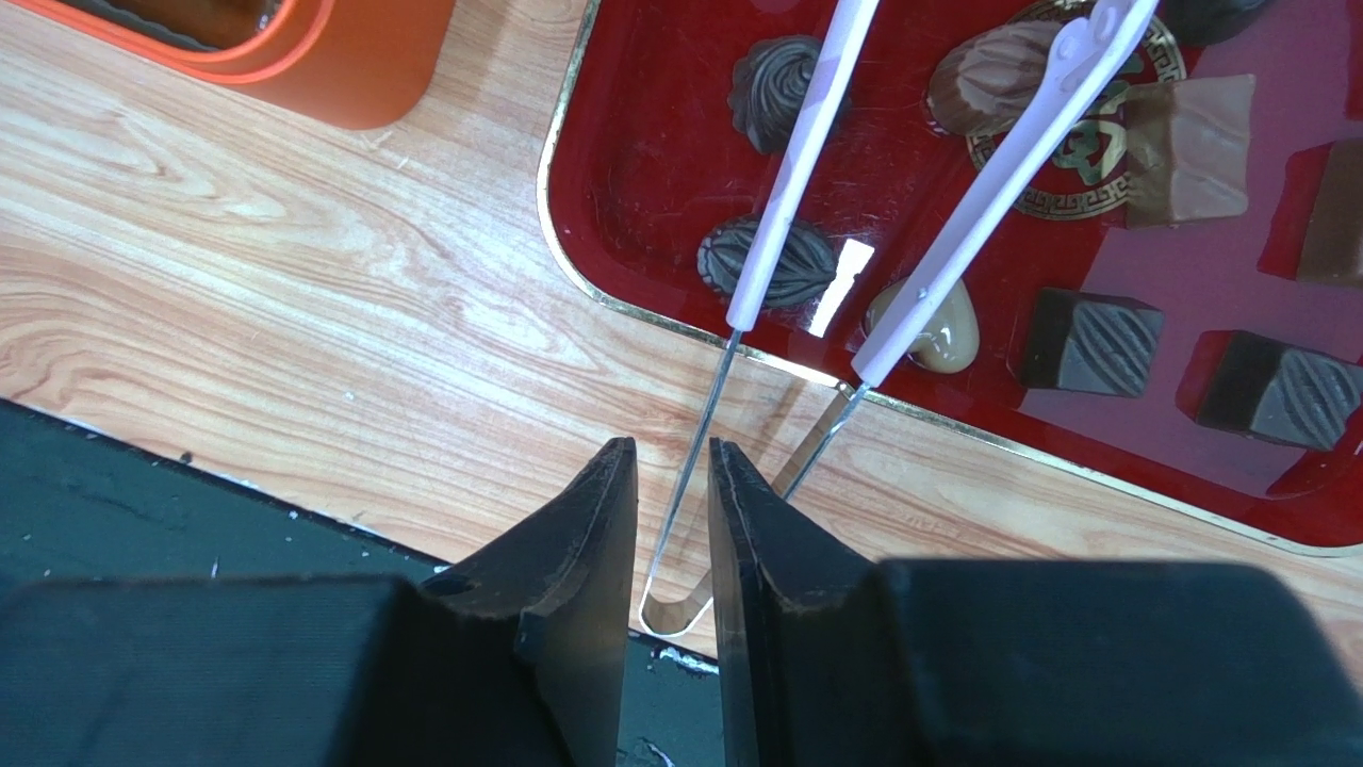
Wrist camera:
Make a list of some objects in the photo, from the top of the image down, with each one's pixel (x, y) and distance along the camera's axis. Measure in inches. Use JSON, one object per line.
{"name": "white tongs", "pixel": [1087, 52], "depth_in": 5.2}
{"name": "orange plastic container", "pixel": [349, 64], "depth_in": 5.7}
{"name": "milk chocolate candy", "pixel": [985, 83], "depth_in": 6.3}
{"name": "dark chocolate candy", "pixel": [767, 97], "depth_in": 6.4}
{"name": "milk chocolate candy", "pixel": [1188, 141], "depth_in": 6.3}
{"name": "red tray", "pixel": [644, 156], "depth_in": 7.1}
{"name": "dark chocolate candy", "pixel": [806, 265], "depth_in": 6.7}
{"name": "milk chocolate candy", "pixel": [950, 339], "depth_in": 6.9}
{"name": "dark chocolate candy", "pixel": [1091, 343], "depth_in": 6.7}
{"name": "dark chocolate candy", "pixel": [1262, 388], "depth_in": 6.8}

